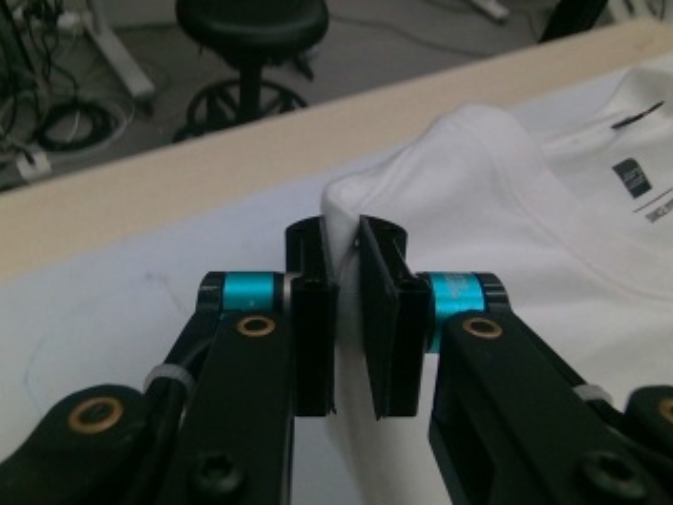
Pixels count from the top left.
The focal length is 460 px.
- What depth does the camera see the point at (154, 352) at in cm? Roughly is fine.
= 20
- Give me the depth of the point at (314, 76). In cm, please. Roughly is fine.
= 154
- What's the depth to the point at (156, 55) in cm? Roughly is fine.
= 148
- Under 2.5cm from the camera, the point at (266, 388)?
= No
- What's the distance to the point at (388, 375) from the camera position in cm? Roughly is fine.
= 9
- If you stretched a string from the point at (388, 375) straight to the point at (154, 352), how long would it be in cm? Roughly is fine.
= 15
